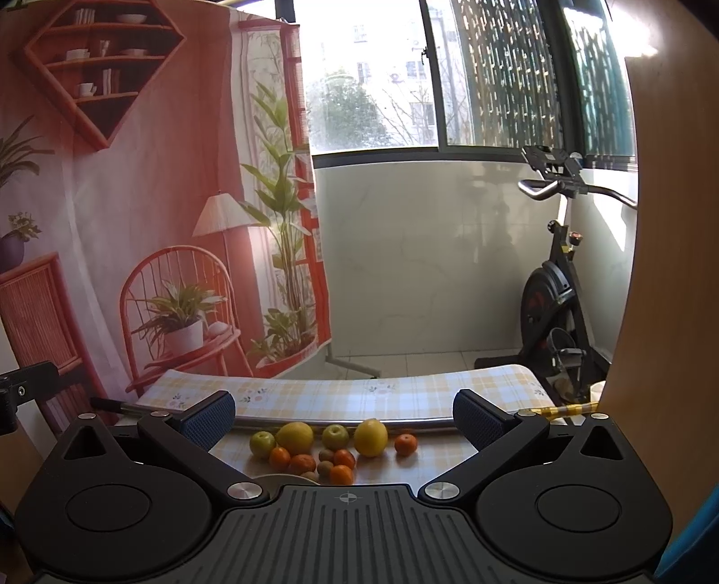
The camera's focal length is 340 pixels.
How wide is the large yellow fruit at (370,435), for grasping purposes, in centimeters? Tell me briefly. The large yellow fruit at (370,435) is roughly 5.4cm across.
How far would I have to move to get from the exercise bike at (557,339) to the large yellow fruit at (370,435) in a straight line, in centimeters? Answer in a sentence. The Euclidean distance from the exercise bike at (557,339) to the large yellow fruit at (370,435) measures 69.2cm.
